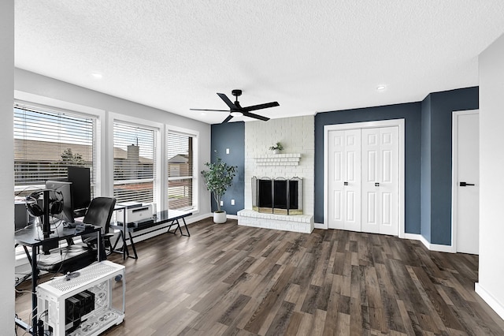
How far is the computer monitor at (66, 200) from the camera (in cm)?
209.6
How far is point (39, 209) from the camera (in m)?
1.938
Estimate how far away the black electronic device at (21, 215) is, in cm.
238.1
